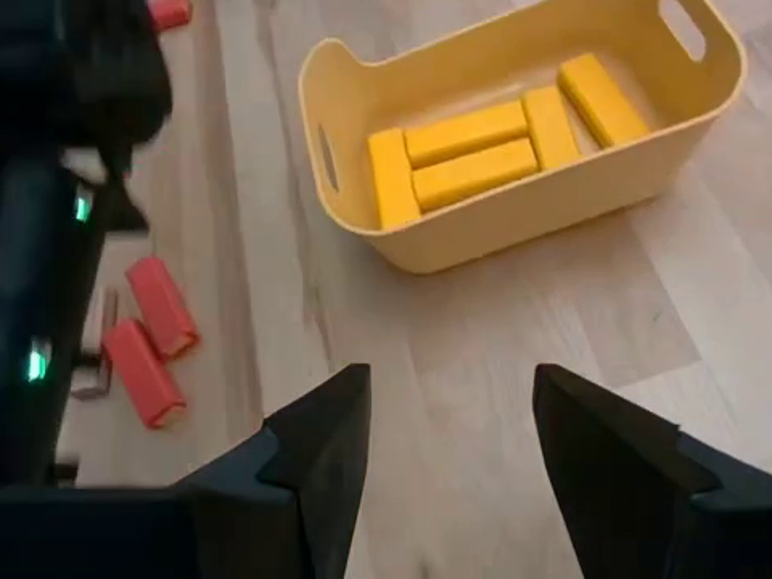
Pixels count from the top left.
the red block at pixel column 156, row 396 measured width (inches): 1.0
the yellow tray at pixel column 472, row 71 → the red block at pixel column 156, row 396 length (inches): 11.1
